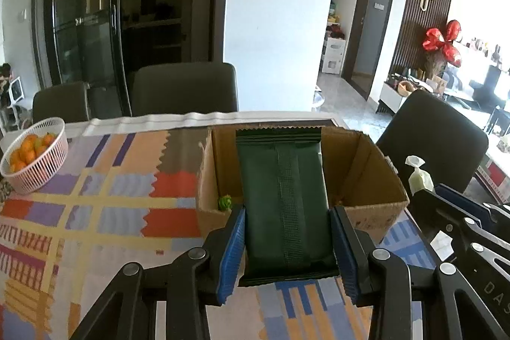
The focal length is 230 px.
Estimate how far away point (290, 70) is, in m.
1.364
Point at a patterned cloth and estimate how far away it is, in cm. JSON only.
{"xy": [119, 202], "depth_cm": 33.9}
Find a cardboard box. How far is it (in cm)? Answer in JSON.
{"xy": [361, 181], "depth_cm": 34.8}
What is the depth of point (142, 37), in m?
2.470
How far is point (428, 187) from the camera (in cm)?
14.1
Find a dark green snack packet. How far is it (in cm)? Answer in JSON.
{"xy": [288, 229], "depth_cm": 10.9}
